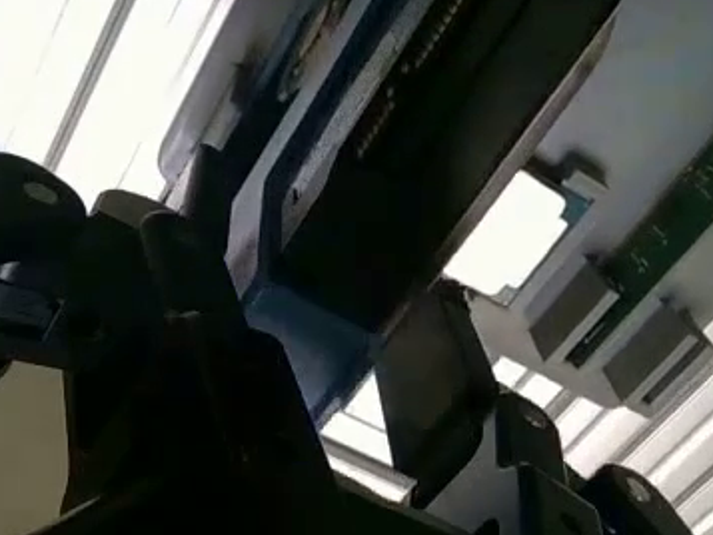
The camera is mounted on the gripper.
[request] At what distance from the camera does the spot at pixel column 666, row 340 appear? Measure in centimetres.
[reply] ~29.0 cm.
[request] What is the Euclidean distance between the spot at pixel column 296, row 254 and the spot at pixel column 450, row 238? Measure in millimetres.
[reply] ~22 mm.
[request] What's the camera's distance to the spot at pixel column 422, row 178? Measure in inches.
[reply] ~4.3 in.
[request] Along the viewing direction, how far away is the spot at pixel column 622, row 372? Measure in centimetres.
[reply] ~29.7 cm.
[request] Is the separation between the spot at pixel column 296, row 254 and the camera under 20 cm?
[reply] Yes.
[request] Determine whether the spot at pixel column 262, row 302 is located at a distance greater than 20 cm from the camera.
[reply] No.
